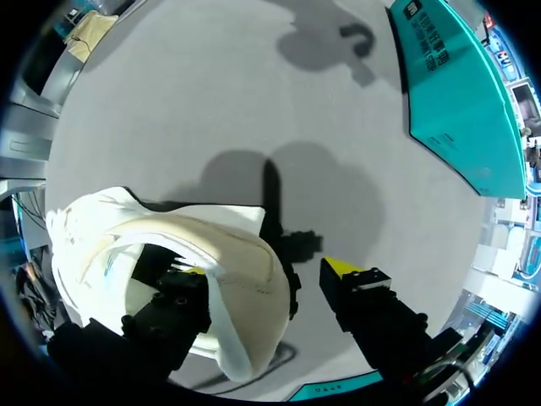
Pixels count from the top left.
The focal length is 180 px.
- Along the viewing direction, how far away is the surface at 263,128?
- 15.5 cm.
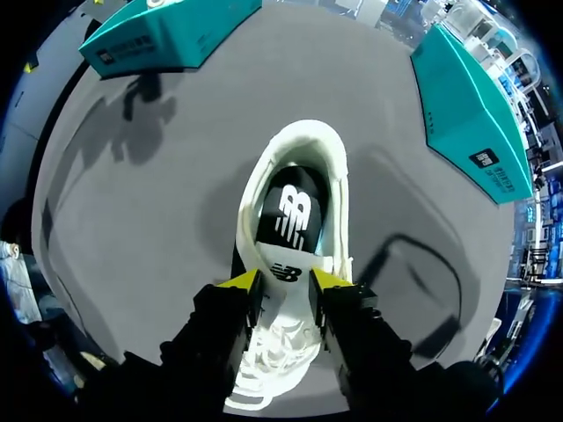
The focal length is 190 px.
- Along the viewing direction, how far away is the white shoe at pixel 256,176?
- 12.4 cm.
